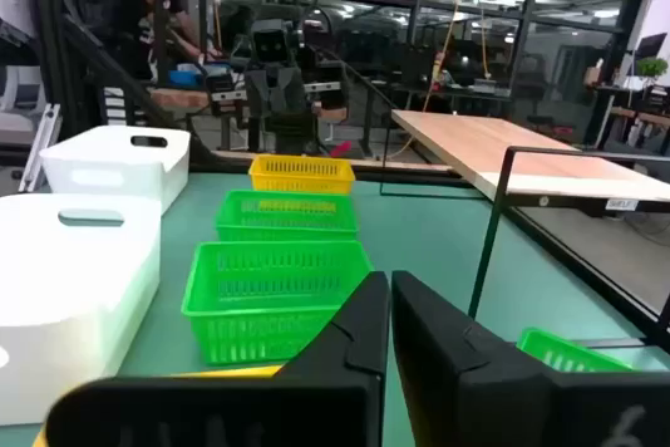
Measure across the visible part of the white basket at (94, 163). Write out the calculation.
Physical size: about 18.3 cm
Edges: (43, 161), (187, 171)
Apparent size = sqrt((187 - 43)^2 + (171 - 161)^2) = 144 px
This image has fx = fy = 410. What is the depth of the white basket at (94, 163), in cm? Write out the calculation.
Distance from the camera = focal length * physical size / apparent size = 410 * 18.3 / 144 = 52.1 cm
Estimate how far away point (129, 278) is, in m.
0.303
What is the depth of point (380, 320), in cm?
7.7
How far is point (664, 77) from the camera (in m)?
3.506
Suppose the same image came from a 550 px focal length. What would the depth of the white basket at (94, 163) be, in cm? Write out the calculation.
Distance from the camera = focal length * physical size / apparent size = 550 * 18.3 / 144 = 69.9 cm
